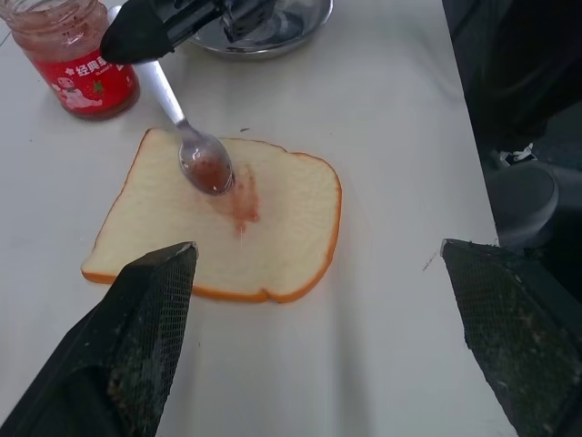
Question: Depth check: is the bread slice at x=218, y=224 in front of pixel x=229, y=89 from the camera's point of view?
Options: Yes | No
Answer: Yes

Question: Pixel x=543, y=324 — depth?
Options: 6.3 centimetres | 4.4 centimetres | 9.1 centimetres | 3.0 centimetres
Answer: 6.3 centimetres

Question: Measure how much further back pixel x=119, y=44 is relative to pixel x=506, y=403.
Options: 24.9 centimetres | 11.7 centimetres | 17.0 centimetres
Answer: 11.7 centimetres

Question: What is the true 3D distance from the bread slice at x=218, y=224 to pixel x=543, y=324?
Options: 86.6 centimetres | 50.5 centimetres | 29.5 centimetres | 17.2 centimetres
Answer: 17.2 centimetres

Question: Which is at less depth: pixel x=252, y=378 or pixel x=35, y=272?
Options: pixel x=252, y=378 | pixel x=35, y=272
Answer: pixel x=252, y=378

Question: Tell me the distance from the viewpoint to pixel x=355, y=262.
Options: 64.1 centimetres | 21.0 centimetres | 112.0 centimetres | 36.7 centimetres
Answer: 21.0 centimetres

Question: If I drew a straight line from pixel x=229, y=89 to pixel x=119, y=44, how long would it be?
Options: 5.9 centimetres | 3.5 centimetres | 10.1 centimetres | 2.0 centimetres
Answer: 10.1 centimetres

